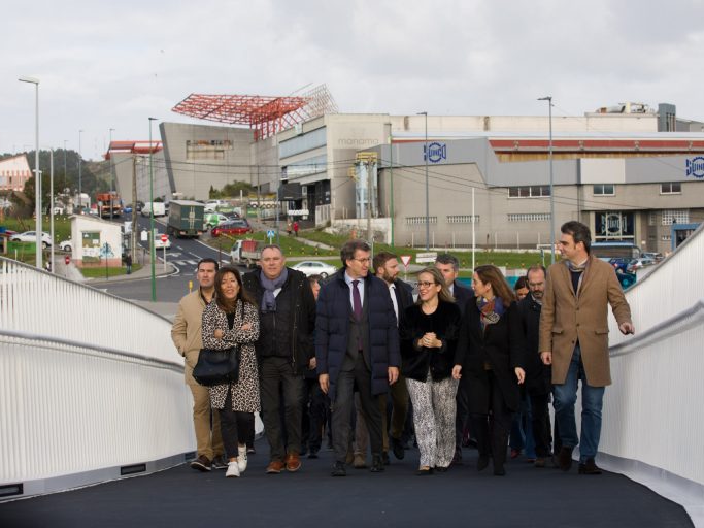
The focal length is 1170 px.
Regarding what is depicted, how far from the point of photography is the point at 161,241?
79811mm

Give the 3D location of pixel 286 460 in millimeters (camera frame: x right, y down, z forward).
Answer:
(-628, 1868, 11155)

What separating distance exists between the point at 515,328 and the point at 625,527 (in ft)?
13.0

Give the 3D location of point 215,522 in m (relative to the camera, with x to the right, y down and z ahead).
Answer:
(-0.82, 1.56, 7.10)

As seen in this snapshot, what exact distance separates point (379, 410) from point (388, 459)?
897mm

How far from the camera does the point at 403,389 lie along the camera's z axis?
39.1ft

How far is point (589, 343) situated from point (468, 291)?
2.68 metres

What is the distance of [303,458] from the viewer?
13764mm

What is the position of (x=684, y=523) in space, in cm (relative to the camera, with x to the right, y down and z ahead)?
(190, 148, 667)

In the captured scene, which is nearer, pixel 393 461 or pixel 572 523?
pixel 572 523

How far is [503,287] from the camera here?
1043 centimetres

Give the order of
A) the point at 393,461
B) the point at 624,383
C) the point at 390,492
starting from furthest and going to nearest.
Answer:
the point at 393,461 > the point at 624,383 > the point at 390,492

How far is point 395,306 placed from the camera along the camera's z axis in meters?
11.4

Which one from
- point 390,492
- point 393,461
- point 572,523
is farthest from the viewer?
point 393,461

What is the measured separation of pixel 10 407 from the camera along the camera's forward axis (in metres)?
8.70

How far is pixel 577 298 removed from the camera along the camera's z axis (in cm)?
1004

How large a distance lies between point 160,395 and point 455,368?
12.2 feet

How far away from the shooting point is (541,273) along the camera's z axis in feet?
38.9

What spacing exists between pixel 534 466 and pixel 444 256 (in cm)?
239

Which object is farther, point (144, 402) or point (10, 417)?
point (144, 402)

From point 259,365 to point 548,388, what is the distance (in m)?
2.83

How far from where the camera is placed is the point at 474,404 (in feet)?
34.2

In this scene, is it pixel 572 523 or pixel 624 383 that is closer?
pixel 572 523
